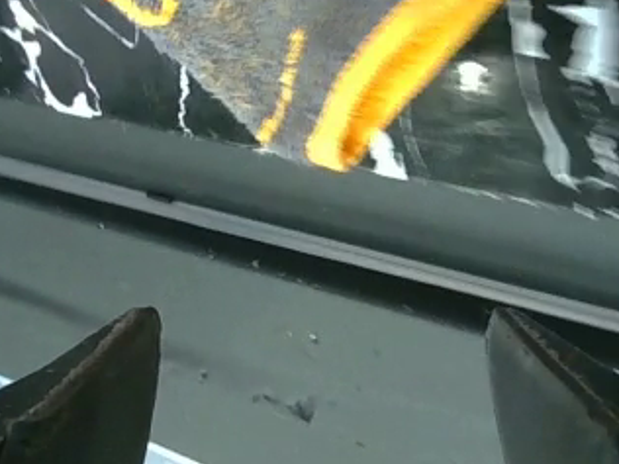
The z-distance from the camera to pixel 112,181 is 25 centimetres.
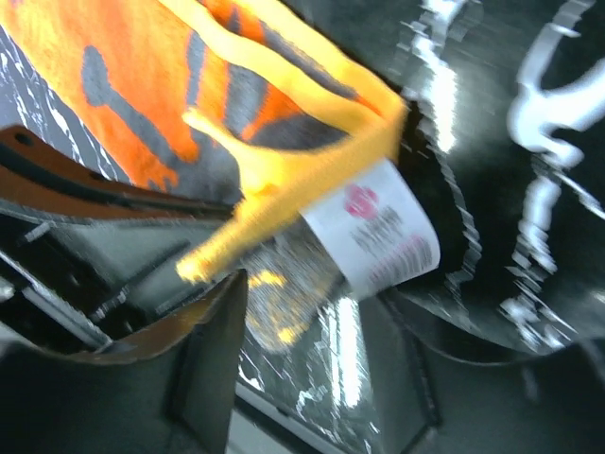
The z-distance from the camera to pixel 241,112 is 15 centimetres.
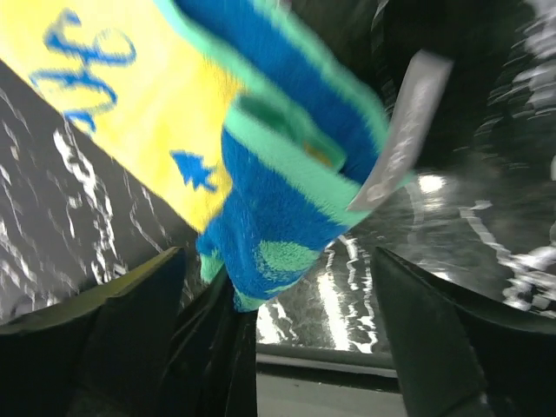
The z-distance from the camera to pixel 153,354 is 11 centimetres.
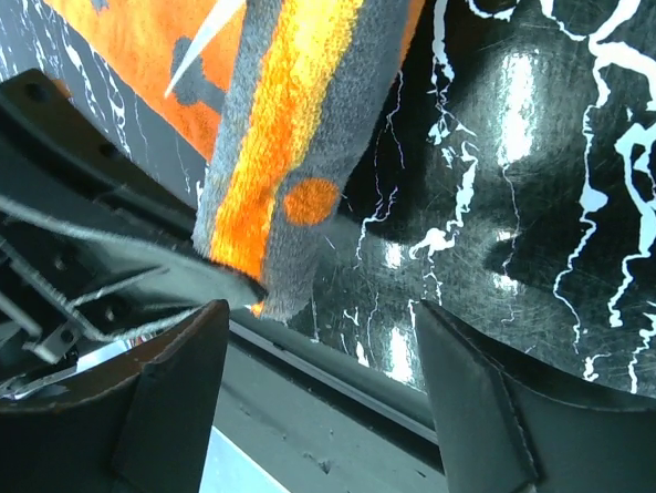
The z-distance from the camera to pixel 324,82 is 11 centimetres.
